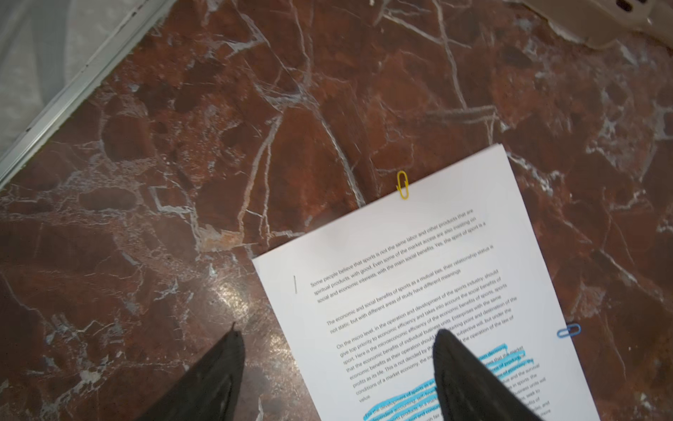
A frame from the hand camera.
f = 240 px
**Measure the straight-line distance from point column 289, row 297 to point column 223, row 270. (in cm) Return JSON.**
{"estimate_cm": 5.4}

**Estimate the camera's range to point column 223, row 270. (in cm) Return JSON.**
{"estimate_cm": 18.1}

**Is point column 409, row 252 nearer than 40cm to the camera or not? Return JSON.**
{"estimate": true}

**How far is point column 167, row 111 located from point column 194, row 176 in cm? Return JSON.**
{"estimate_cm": 4.8}

**Give the depth of point column 167, row 111 relative to the camera. (in cm) Return JSON.**
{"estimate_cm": 17.5}

**From this vantage point, how far off is point column 194, row 176 in cm? Return JSON.**
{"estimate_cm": 17.7}

**does the camera sit more than 8cm from point column 209, row 313
Return JSON.**
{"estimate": true}

